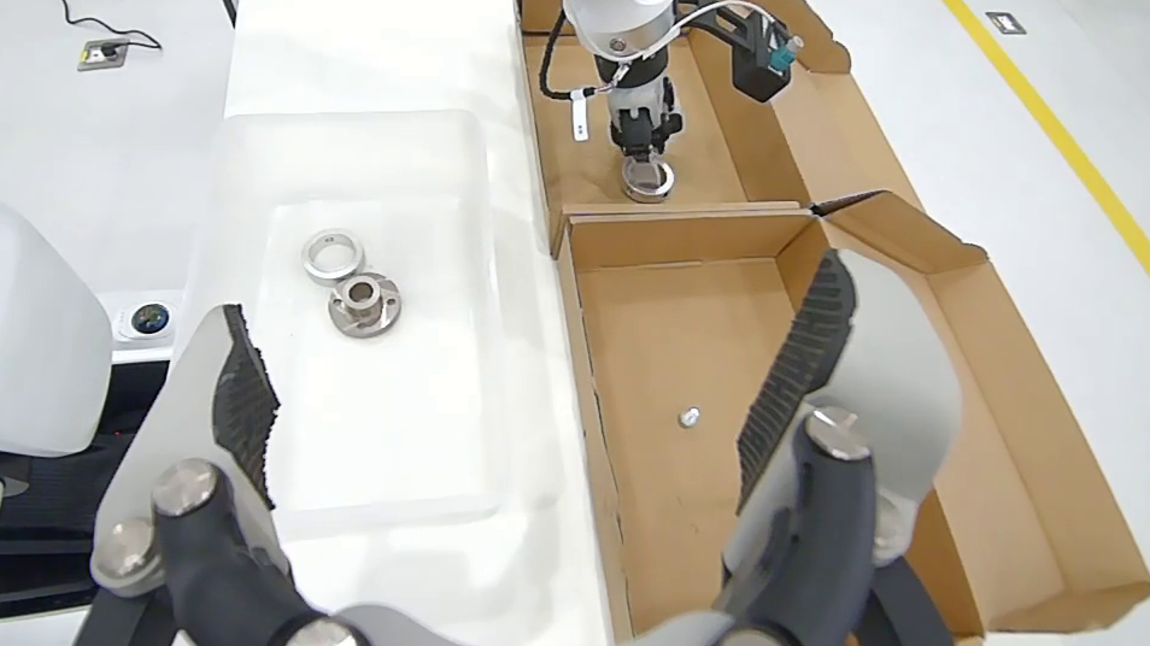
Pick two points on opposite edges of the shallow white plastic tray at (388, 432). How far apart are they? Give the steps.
Physical span: about 30.4 cm
Edge pixels: (332, 113), (347, 530)
Span in the image = sqrt((347 - 332)^2 + (530 - 113)^2) = 417 px
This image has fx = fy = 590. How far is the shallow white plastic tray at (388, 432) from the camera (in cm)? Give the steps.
Depth = focal length * physical span / span in the image = 590 * 30.4 / 417 = 43.0 cm
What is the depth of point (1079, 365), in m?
1.342
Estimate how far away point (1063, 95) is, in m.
1.863
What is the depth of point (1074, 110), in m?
1.828
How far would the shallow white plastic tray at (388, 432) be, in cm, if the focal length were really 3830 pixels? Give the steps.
Depth = focal length * physical span / span in the image = 3830 * 30.4 / 417 = 279.2 cm
